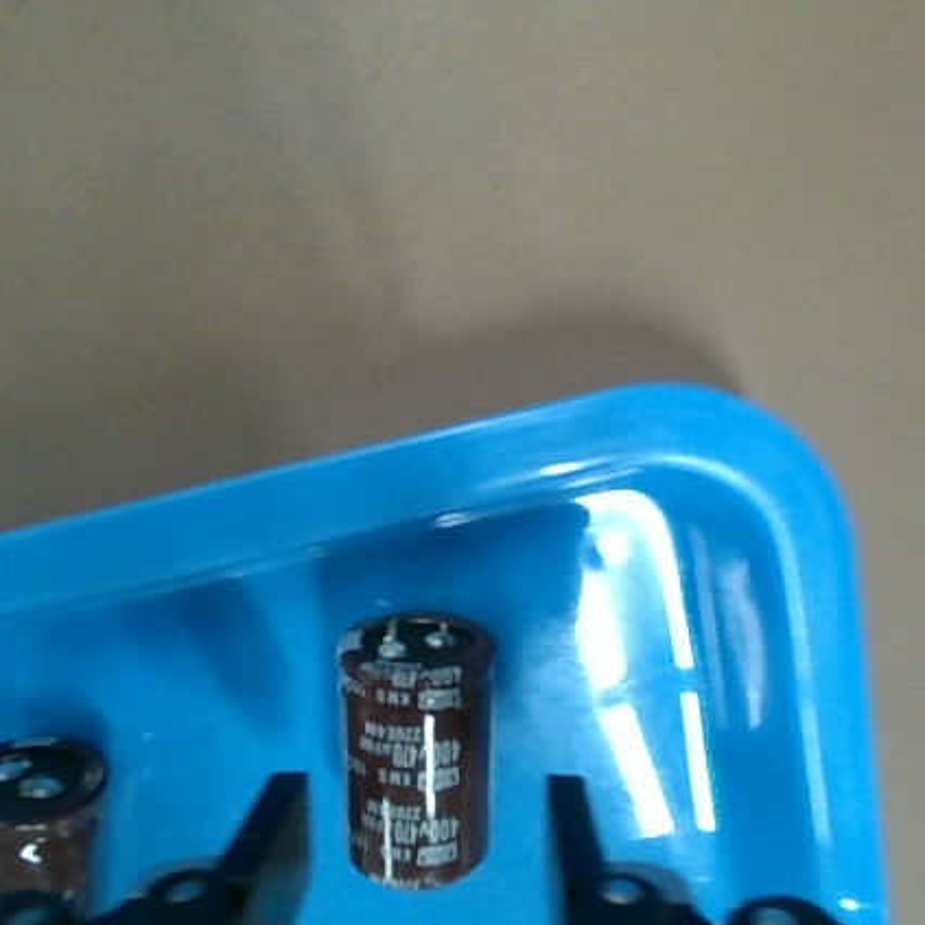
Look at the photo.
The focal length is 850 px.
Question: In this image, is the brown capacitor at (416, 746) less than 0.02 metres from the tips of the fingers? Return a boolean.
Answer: false

